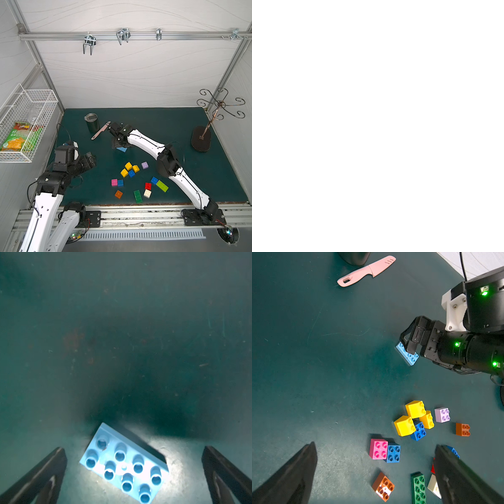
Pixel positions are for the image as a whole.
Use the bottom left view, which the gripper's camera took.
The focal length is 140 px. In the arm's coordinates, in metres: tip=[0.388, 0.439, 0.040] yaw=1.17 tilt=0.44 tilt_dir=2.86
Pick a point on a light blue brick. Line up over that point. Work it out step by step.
Light blue brick: pixel (124, 466)
Going straight down, the gripper lands at: (131, 449)
Error right in the image ≈ -0.006 m
Error up in the image ≈ -0.012 m
Image right, in the arm's axes = (cos(yaw), sin(yaw)) = (cos(1.17), sin(1.17)) = (0.390, 0.921)
Image up, in the arm's axes = (-sin(yaw), cos(yaw)) = (-0.921, 0.390)
Move = error right · image right + error up · image up = -0.006 · (0.390, 0.921) + (-0.012) · (-0.921, 0.390) = (0.009, -0.010) m
Target = tip + move = (0.388, 0.439) + (0.009, -0.010) = (0.397, 0.429) m
Distance to move = √(0.009² + (-0.010)²) = 0.013 m
Lined up before moving (within 0.02 m)? 0.013 < 0.02, so yes
